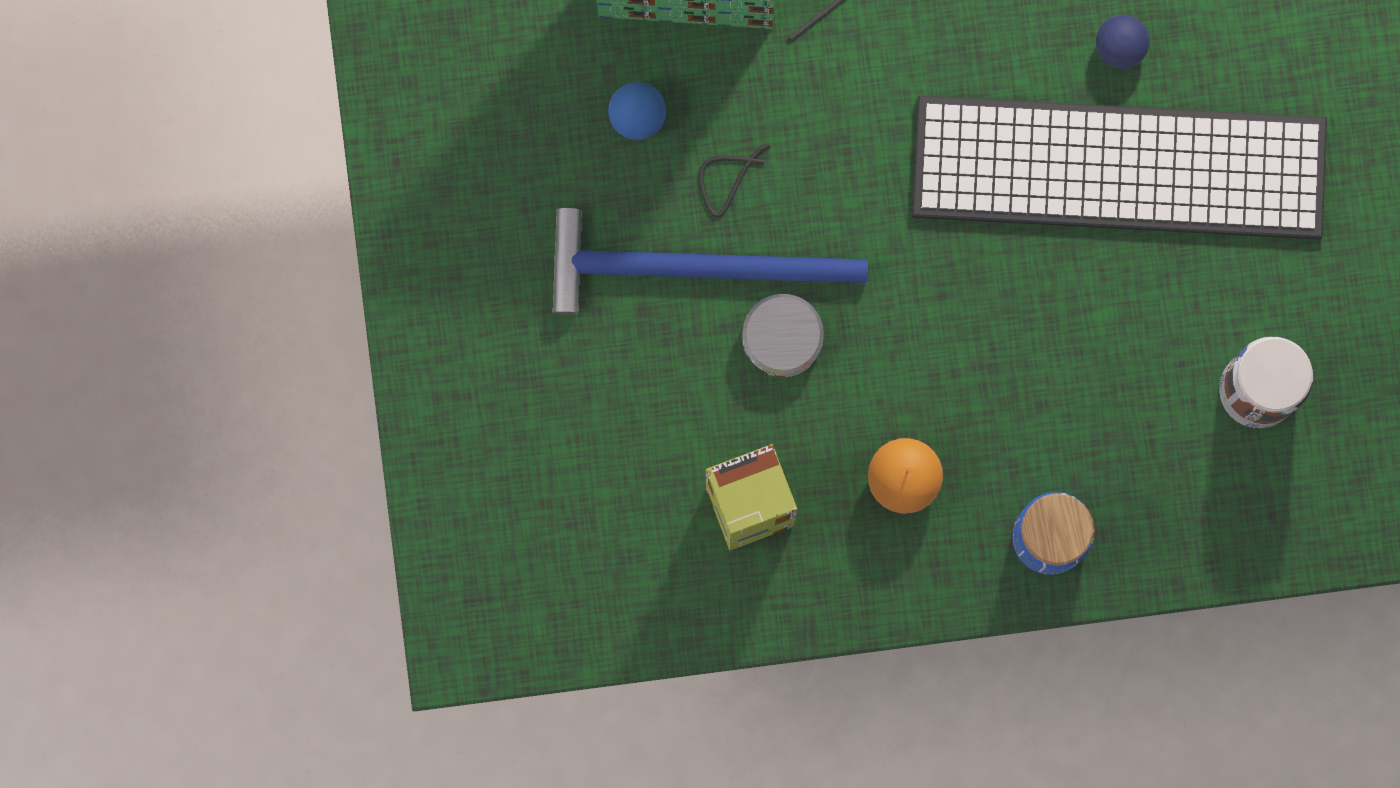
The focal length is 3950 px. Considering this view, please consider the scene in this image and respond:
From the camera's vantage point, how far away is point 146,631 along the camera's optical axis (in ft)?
15.674

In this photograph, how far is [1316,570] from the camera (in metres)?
4.143

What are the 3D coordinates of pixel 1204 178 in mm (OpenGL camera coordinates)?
(533, 228, -4177)

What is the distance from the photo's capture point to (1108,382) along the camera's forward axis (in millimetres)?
4168

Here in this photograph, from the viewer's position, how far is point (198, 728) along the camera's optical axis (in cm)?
476.3

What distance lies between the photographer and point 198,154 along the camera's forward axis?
484.8 centimetres

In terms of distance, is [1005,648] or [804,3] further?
[1005,648]

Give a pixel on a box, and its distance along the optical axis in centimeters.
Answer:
[750,497], 395.1 centimeters

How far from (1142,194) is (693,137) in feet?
1.572

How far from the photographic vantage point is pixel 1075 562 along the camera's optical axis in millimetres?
4063

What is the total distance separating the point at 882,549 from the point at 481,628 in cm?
42.8

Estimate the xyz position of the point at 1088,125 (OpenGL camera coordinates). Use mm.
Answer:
(411, 284, -4184)

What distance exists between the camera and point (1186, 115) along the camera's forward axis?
4.188 metres

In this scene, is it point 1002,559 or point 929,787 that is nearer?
point 1002,559

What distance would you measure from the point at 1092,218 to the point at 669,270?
451mm

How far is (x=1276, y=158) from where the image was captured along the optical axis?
13.711ft

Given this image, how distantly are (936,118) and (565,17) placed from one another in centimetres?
41.0

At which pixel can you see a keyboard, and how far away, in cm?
[1119,167], 418.1 cm

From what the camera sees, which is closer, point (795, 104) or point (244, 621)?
point (795, 104)
